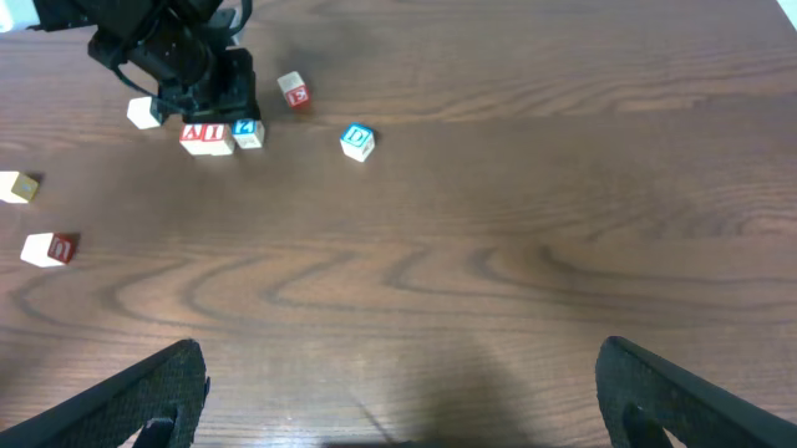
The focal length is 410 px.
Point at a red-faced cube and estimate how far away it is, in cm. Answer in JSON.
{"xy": [47, 250], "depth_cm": 46.1}
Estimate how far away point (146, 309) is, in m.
0.45
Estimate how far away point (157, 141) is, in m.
0.56
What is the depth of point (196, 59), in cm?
36.7
